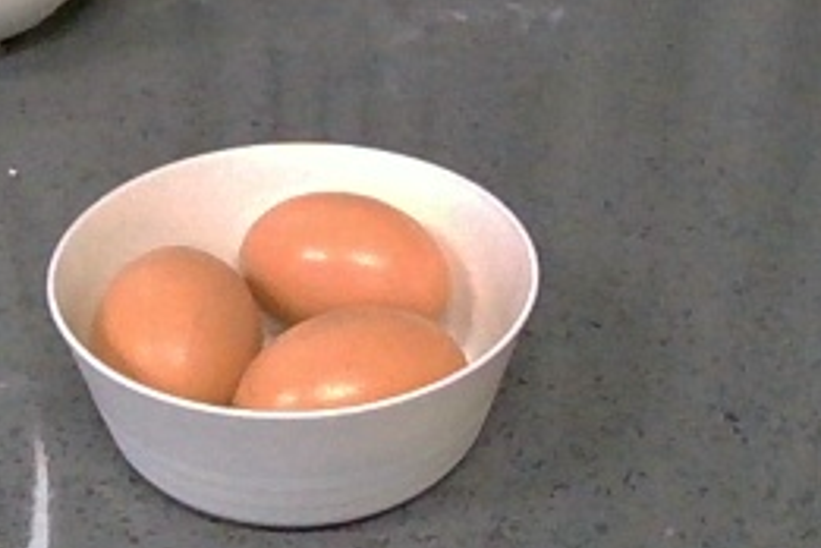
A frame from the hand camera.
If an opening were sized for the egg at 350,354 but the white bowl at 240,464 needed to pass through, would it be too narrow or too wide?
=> Too narrow.
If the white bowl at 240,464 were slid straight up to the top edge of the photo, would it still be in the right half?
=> No.
